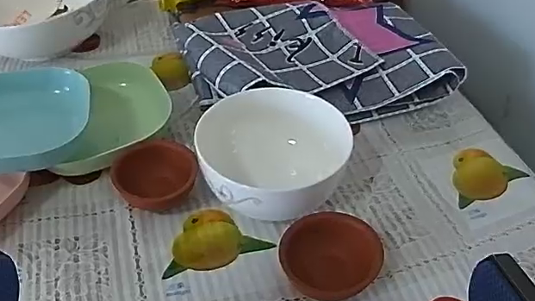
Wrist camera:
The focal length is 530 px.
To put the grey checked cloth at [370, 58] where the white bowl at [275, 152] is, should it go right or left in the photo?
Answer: Left
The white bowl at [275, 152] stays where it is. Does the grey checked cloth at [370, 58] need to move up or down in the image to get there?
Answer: Down
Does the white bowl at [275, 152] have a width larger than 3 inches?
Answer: Yes
